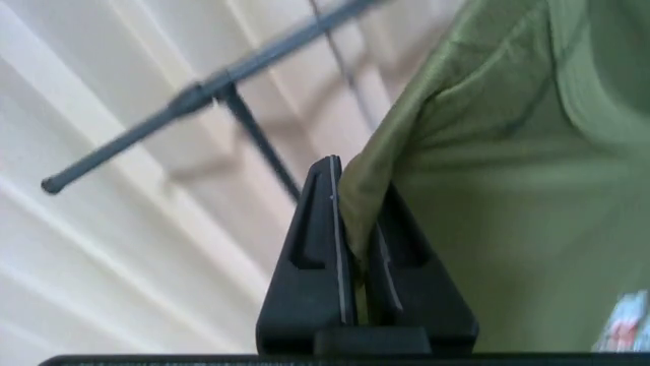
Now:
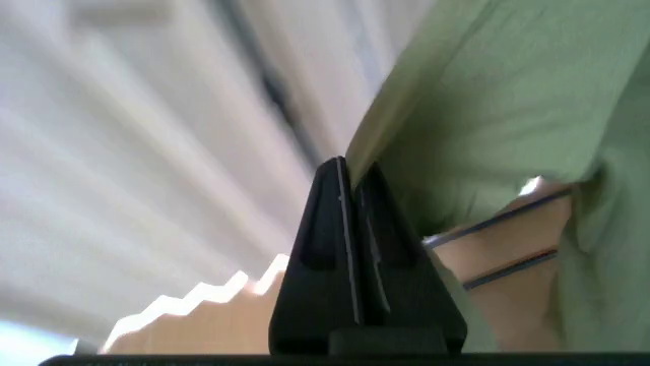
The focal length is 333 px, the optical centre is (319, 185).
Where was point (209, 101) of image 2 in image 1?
[261, 231]
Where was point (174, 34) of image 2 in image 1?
[235, 182]
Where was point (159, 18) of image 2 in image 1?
[225, 172]
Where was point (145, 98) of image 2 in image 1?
[208, 231]
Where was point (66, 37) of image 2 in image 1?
[152, 190]
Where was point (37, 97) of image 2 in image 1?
[122, 235]
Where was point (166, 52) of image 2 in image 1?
[228, 196]
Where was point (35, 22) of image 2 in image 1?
[132, 182]
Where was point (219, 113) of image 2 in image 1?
[269, 240]
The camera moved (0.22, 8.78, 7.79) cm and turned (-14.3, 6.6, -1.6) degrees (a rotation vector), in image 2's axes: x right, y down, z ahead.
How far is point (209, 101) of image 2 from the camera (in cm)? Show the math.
Match in image 1: (261, 231)
Lens distortion: small
Corrected for the turn = (261, 231) rotated by (14.3, -6.6, 1.6) degrees = (220, 145)
Parallax in y = 145 − 101 = 44 px
Pixels from centre = 145 − 185 = -40 px
Depth = (focal length × move down − pixels from centre × move ahead) / parallax = (333 × 8.78 − (-40) × 7.79) / 44 = (2923.74 − (-311.6)) / 44 = 3235.34 / 44 = 73.5 cm
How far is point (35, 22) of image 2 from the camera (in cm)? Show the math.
Match in image 1: (132, 182)
Lens distortion: small
Corrected for the turn = (132, 182) rotated by (14.3, -6.6, 1.6) degrees = (70, 87)
Parallax in y = 87 − 22 = 65 px
Pixels from centre = 87 − 185 = -98 px
Depth = (focal length × move down − pixels from centre × move ahead) / parallax = (333 × 8.78 − (-98) × 7.79) / 65 = (2923.74 − (-763.42)) / 65 = 3687.16 / 65 = 56.7 cm
